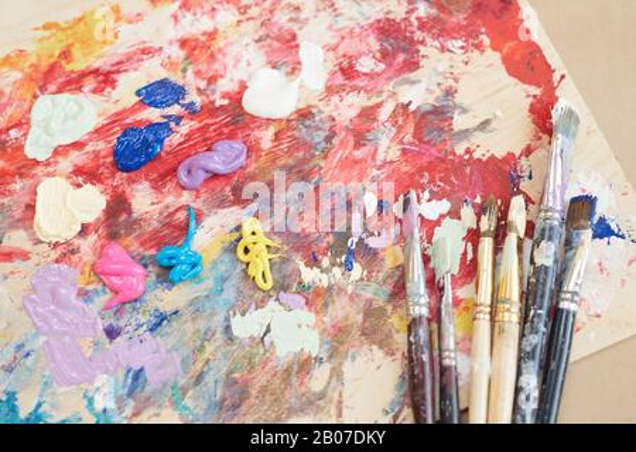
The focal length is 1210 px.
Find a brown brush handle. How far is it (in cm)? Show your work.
Position in the image: (420, 369)
Edges: (419, 317), (423, 423)
Size in pixels = sqrt((423 - 419)^2 + (423 - 317)^2) = 106 px
Physical size ≈ 6.3 cm
Depth = focal length * physical size / size in pixels = 1210 * 6.3 / 106 = 71.9 cm
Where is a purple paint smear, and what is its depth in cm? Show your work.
Position in the image: (88, 325)
Edges: (26, 295), (163, 383)
Size in pixels = sqrt((163 - 26)^2 + (383 - 295)^2) = 163 px
Physical size ≈ 10.0 cm
Depth = focal length * physical size / size in pixels = 1210 * 10.0 / 163 = 74.2 cm
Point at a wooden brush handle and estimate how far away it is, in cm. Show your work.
Position in the image: (536, 322)
Edges: (523, 423), (550, 222)
Size in pixels = sqrt((550 - 523)^2 + (423 - 222)^2) = 203 px
Physical size ≈ 12.2 cm
Depth = focal length * physical size / size in pixels = 1210 * 12.2 / 203 = 72.7 cm
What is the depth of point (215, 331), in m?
0.748
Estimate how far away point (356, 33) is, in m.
0.858
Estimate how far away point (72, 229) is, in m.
0.780
